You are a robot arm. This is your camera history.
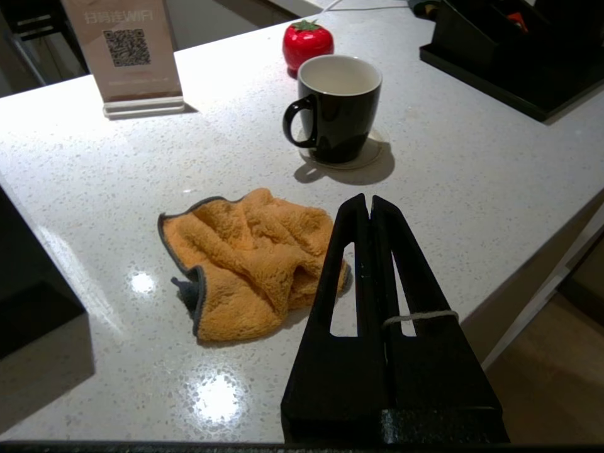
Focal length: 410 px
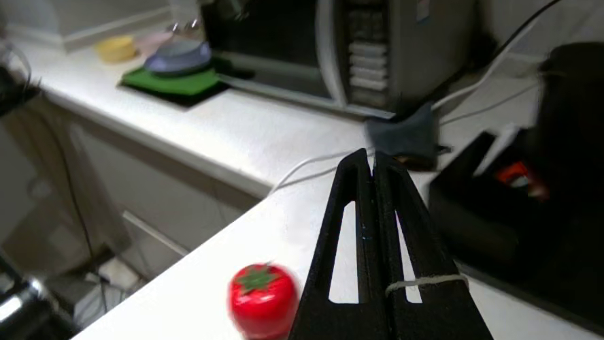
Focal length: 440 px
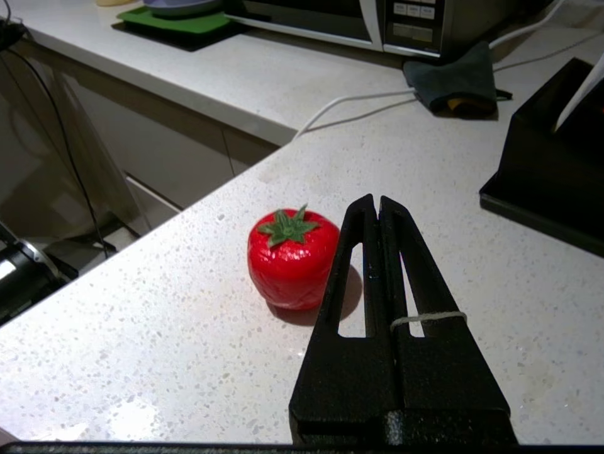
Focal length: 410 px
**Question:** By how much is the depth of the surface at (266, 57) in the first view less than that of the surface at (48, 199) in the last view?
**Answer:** 86.2 centimetres.

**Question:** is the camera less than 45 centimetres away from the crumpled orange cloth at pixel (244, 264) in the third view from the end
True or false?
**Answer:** True.

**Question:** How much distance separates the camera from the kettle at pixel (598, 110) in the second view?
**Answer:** 50.3 centimetres.

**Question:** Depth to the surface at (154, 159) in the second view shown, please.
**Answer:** 102.0 centimetres.

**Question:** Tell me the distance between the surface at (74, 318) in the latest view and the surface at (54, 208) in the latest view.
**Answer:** 139.9 centimetres.

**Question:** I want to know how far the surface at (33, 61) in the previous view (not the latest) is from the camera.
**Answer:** 143.5 centimetres.

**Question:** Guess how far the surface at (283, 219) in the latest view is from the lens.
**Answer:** 30.7 centimetres.

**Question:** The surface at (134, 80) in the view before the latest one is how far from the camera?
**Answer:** 111.1 centimetres.

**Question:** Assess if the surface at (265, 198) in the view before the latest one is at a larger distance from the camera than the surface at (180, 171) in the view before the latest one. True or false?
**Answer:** False.

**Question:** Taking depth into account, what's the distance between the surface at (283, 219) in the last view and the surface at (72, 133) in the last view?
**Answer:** 131.4 centimetres.

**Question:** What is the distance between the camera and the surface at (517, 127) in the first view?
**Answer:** 54.1 centimetres.

